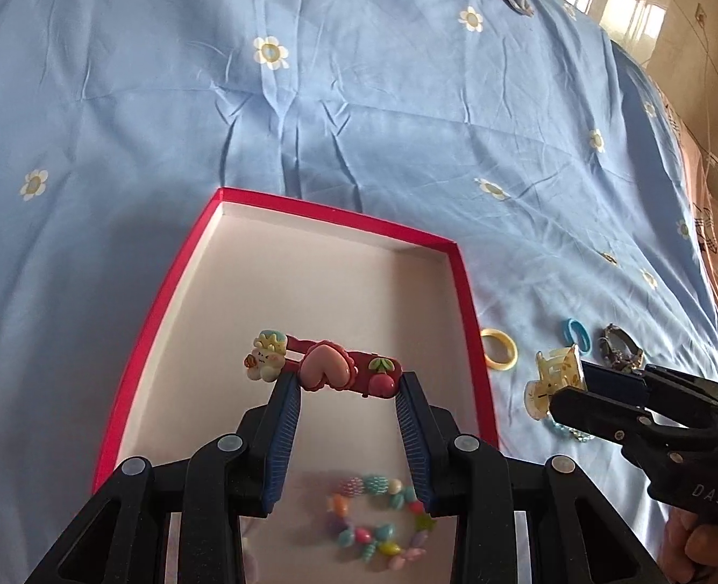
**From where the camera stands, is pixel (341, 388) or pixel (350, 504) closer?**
pixel (341, 388)

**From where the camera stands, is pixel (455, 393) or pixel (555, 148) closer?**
pixel (455, 393)

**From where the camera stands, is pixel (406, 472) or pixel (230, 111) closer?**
pixel (406, 472)

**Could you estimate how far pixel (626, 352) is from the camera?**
282 mm

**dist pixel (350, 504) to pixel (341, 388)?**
89 mm

